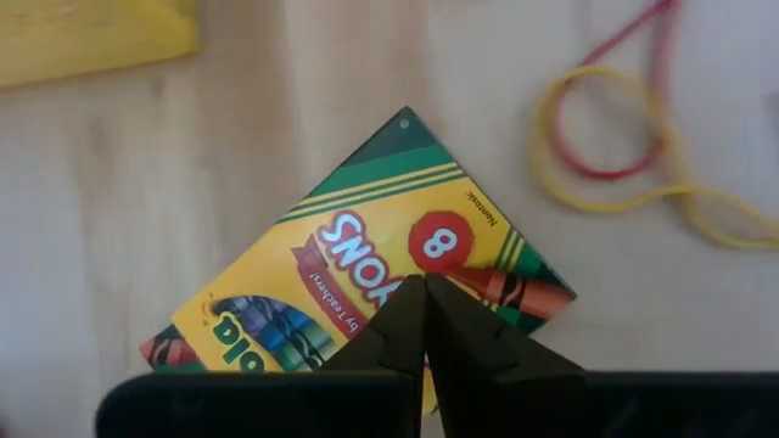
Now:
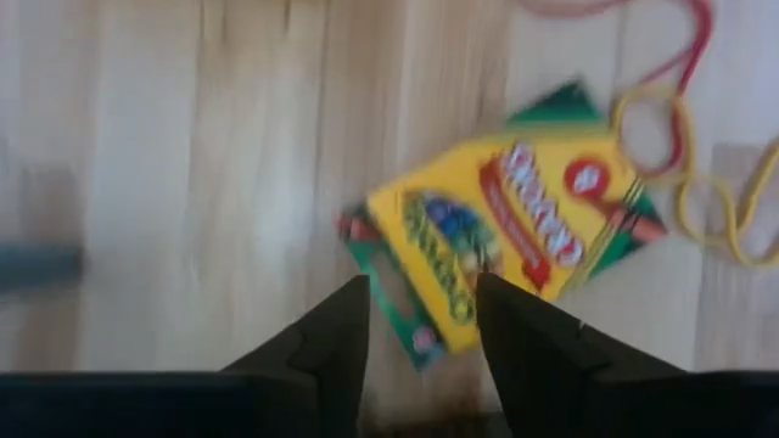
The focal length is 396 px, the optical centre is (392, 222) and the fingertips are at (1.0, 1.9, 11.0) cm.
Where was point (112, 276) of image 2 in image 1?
[32, 431]
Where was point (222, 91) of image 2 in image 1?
[109, 205]
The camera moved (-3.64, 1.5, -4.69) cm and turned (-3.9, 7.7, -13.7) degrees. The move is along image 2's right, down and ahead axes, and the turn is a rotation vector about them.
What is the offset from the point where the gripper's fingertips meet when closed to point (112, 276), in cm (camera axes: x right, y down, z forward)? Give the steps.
In image 1: (32, 431)
Lens distortion: small
Without the rotation = (32, 431) rotated by (3.9, -7.7, 13.7) degrees = (-110, 319)
Parallax in x = -110 - 112 = -222 px
Pixels from centre = -110 - 392 = -502 px
Depth = (focal length * move right - pixels from centre * move ahead) / parallax = (396 * (-3.64) - (-502) * (-4.69)) / (-222) = (-1441.44 - 2354.38) / (-222) = -3795.82 / (-222) = 17.1 cm
Right of the camera = (x - centre x) * depth / focal length = (112 - 392) * 17.1 / 396 = -12.1 cm
Down from the camera = (y - centre y) * depth / focal length = (276 - 222) * 17.1 / 396 = 2.3 cm
From the fingertips = (right, down, depth) - fingertips = (-12.1, 2.3, 17.1) - (1.0, 1.9, 11.0) = (-13.1, 0.4, 6.1) cm
Is that point where the fingertips would close? no
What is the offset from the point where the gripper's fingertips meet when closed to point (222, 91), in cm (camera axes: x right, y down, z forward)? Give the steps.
In image 1: (109, 205)
Lens distortion: small
Without the rotation = (109, 205) rotated by (3.9, -7.7, 13.7) degrees = (33, 92)
Parallax in x = 33 - 222 = -189 px
Pixels from centre = 33 - 392 = -359 px
Depth = (focal length * move right - pixels from centre * move ahead) / parallax = (396 * (-3.64) - (-359) * (-4.69)) / (-189) = (-1441.44 - 1683.71) / (-189) = -3125.15 / (-189) = 16.5 cm
Right of the camera = (x - centre x) * depth / focal length = (222 - 392) * 16.5 / 396 = -7.1 cm
Down from the camera = (y - centre y) * depth / focal length = (91 - 222) * 16.5 / 396 = -5.5 cm
From the fingertips = (right, down, depth) - fingertips = (-7.1, -5.5, 16.5) - (1.0, 1.9, 11.0) = (-8.1, -7.4, 5.5) cm
Is that point where the fingertips would close? no
